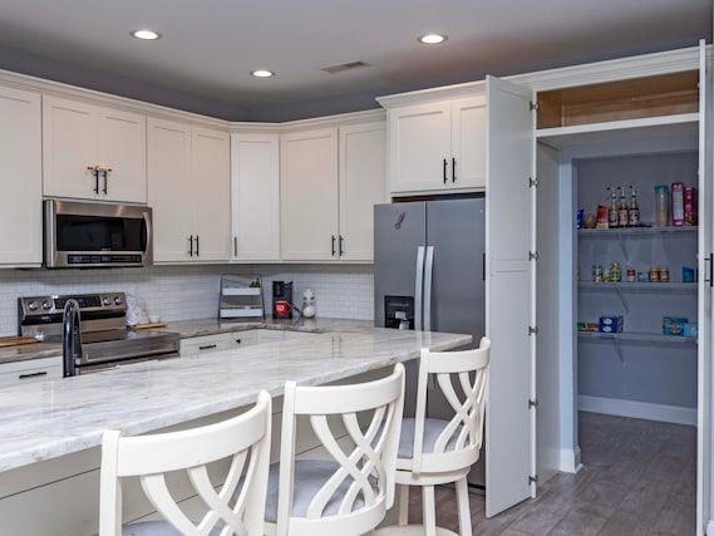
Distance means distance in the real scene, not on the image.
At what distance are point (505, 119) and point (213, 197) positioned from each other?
2265mm

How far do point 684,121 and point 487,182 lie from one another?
1024 millimetres

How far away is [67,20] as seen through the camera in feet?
11.5

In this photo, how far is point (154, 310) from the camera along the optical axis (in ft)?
15.8

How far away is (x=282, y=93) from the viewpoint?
5.16 meters

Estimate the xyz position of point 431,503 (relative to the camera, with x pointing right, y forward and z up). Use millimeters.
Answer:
(265, 2380, -845)

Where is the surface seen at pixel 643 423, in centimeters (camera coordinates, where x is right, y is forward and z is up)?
(236, 551, -129)

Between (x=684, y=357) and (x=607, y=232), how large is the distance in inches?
46.8

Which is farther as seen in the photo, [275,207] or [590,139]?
[275,207]

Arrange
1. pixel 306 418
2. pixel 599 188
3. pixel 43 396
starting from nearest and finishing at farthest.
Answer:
pixel 43 396
pixel 306 418
pixel 599 188

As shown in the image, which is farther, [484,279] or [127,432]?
[484,279]

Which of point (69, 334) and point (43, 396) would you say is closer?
point (43, 396)

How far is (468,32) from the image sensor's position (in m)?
3.76

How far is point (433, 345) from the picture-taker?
2.55 metres

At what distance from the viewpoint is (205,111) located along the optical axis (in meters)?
5.35

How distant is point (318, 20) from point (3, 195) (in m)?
1.94

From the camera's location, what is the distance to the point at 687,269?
5372 mm

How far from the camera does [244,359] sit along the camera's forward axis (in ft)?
7.41

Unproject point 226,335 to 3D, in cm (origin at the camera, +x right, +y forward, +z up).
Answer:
(-90, 457, -47)

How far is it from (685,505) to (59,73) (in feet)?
15.1

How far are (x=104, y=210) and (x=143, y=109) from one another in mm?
752

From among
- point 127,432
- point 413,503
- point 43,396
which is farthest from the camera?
point 413,503

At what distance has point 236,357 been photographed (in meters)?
2.33
